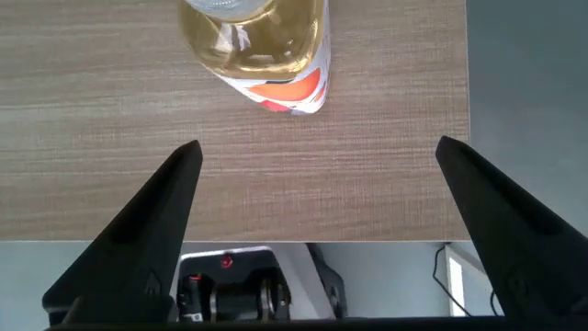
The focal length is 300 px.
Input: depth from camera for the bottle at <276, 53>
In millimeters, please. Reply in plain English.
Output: From the viewpoint of this photo, the bottle at <276, 53> is 127 mm away.
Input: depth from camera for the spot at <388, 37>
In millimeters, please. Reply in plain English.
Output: From the viewpoint of this photo, the spot at <388, 37> is 259 mm away.
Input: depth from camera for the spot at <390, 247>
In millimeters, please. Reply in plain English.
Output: From the viewpoint of this photo, the spot at <390, 247> is 994 mm away.
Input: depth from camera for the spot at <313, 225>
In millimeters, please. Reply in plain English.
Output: From the viewpoint of this photo, the spot at <313, 225> is 265 mm away.
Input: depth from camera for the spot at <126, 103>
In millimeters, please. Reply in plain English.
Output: From the viewpoint of this photo, the spot at <126, 103> is 285 mm away.
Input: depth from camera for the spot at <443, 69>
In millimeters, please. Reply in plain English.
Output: From the viewpoint of this photo, the spot at <443, 69> is 254 mm away.
